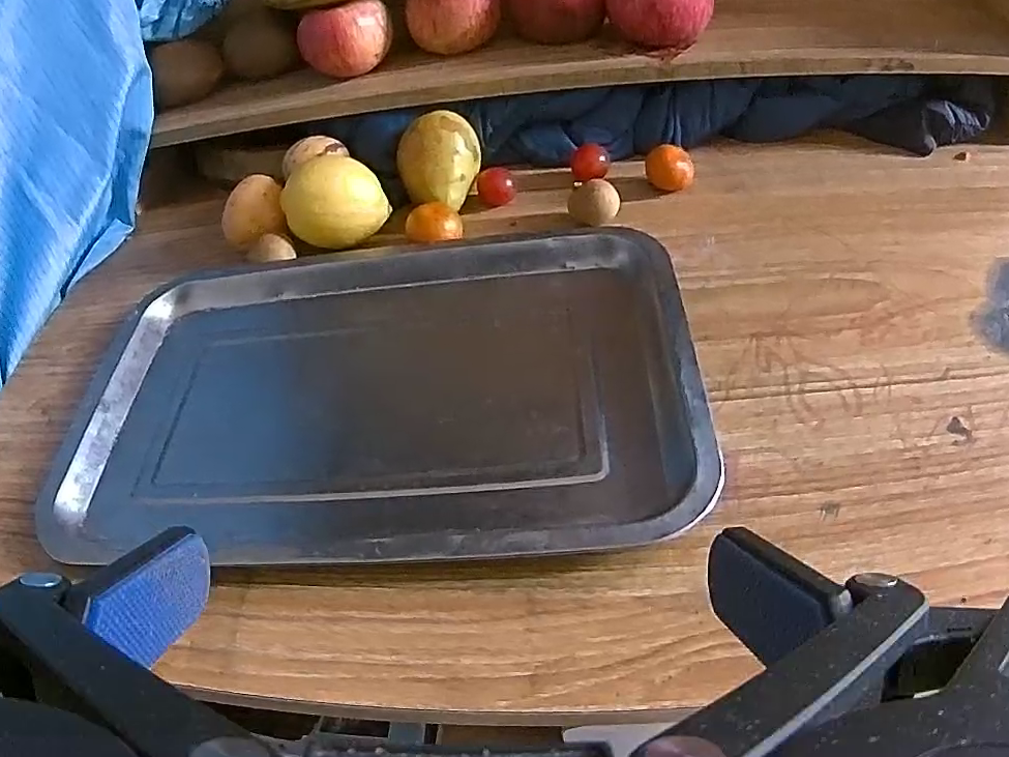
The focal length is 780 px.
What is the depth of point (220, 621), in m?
0.288
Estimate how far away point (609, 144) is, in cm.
49.8
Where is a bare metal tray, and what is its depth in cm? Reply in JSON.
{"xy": [119, 402], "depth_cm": 39.3}
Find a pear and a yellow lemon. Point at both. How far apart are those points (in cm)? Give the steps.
Pear: pixel (440, 158), depth ~ 46.3 cm
Yellow lemon: pixel (333, 202), depth ~ 44.5 cm
Offset across the image ~ 6.9 cm
Depth offset = 46.3 - 44.5 = 1.8 cm
Distance = sqrt(offset across the image**2 + depth offset**2) = sqrt(6.9**2 + 1.8**2) = 7.1 cm
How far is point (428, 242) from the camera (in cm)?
44.3
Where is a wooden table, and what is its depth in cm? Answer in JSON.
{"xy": [916, 381], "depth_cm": 31.3}
